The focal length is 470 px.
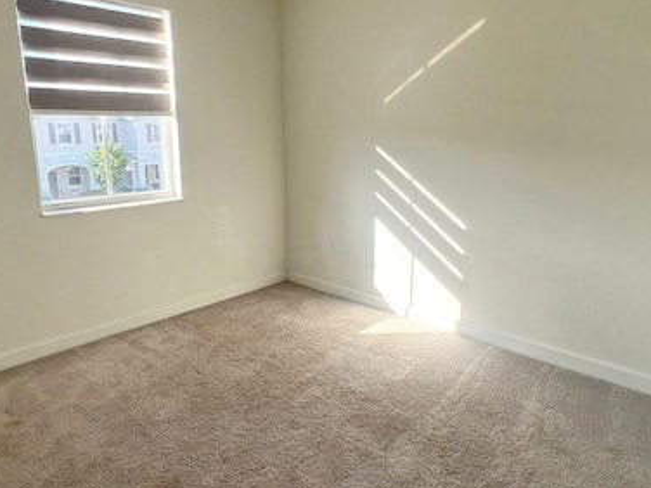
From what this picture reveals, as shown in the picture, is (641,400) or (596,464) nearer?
(596,464)

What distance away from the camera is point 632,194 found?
233 cm

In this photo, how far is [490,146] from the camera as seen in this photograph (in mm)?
2755

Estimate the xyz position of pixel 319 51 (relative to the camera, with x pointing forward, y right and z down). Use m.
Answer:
(3.54, -0.05, -1.51)

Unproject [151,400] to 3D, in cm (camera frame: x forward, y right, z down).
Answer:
(241, -89, 79)

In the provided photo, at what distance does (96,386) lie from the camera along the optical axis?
2542mm

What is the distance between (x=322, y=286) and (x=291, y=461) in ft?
6.95

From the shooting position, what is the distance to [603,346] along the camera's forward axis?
2558 millimetres

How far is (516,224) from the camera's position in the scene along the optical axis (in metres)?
2.74

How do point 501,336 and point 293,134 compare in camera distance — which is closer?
point 501,336

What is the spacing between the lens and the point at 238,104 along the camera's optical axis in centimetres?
359

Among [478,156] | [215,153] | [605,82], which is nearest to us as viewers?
[605,82]

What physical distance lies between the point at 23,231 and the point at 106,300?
0.68 m

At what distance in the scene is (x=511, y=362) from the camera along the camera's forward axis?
2764mm

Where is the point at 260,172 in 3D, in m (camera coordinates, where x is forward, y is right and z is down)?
(3.87, -0.55, -0.62)

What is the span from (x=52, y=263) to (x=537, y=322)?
2926mm

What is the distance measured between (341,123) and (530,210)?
1.54 meters

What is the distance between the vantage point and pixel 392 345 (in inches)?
118

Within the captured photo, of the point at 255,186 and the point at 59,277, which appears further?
the point at 255,186

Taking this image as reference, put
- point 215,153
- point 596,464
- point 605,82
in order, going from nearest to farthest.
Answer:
point 596,464 → point 605,82 → point 215,153

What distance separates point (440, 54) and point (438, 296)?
1.59 metres

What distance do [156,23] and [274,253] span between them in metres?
2.04

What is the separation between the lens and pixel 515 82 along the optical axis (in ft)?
8.47
